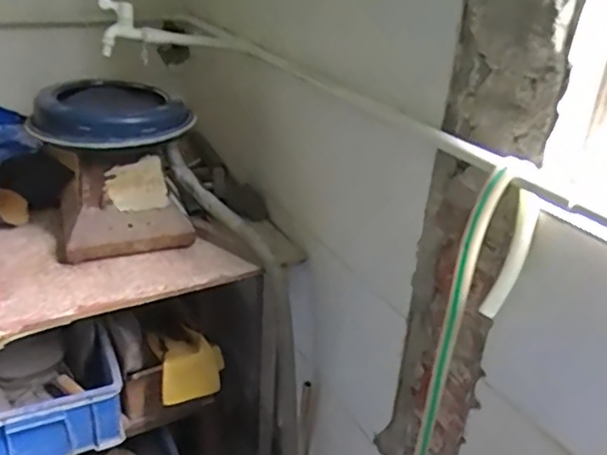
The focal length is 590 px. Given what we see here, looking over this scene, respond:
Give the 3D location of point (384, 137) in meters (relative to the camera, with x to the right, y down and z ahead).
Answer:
(0.140, -0.155, 1.020)

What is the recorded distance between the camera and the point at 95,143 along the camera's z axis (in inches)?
39.24

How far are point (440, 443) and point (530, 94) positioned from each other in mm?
579

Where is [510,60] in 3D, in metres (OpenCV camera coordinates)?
(0.236, -0.190, 0.673)

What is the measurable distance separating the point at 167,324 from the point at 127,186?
54.5 cm

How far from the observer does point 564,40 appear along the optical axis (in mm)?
594

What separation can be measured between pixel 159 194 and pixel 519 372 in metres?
0.706

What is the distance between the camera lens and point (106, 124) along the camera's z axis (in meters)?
0.991

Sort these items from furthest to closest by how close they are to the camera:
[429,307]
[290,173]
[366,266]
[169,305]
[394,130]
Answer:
[169,305], [290,173], [366,266], [394,130], [429,307]

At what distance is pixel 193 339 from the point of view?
54.03 inches

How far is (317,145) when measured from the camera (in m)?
1.166

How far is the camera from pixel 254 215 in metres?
1.290

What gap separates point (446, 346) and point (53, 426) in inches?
34.89

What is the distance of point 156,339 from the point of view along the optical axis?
1.467m

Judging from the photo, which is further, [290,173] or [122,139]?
[290,173]

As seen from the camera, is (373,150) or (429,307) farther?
(373,150)

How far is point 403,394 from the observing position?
0.989 metres

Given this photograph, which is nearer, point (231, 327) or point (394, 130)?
point (394, 130)

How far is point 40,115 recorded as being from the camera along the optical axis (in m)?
1.041

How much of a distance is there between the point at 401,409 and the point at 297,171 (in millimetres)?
515

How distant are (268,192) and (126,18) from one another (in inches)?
17.22

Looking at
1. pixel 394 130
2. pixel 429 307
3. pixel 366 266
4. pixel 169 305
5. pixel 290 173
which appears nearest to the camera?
pixel 429 307

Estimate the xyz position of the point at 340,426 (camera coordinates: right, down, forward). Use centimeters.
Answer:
(7.9, 41.9, 124.0)
